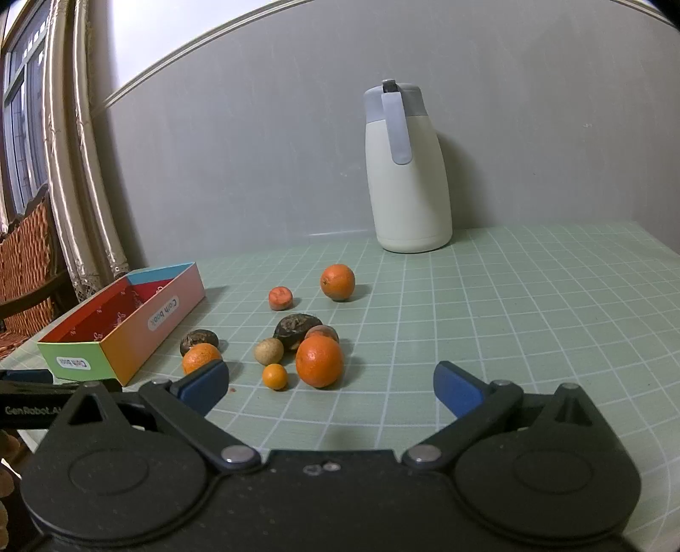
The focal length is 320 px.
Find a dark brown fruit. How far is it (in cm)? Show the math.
Position in the image: (291, 330)
Opposite edges: (281, 342), (309, 314)
Size in pixels = sqrt((309 - 281)**2 + (342 - 314)**2) = 40 px
Real size ~ 3.8 cm
Distance from the camera = focal length * real size / size in pixels = 320 * 3.8 / 40 = 30.4 cm
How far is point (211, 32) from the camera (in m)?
0.52
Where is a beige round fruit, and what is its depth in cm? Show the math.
Position in the image: (267, 351)
Opposite edges: (253, 355), (283, 347)
Size in pixels = sqrt((283 - 253)**2 + (355 - 347)**2) = 31 px
Real size ~ 2.8 cm
Distance from the camera = focal length * real size / size in pixels = 320 * 2.8 / 31 = 28.9 cm
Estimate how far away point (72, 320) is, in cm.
36.0
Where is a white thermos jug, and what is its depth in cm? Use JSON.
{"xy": [404, 163], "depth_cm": 38.2}
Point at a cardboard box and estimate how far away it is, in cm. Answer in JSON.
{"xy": [109, 336], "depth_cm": 27.1}
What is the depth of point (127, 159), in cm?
71.9
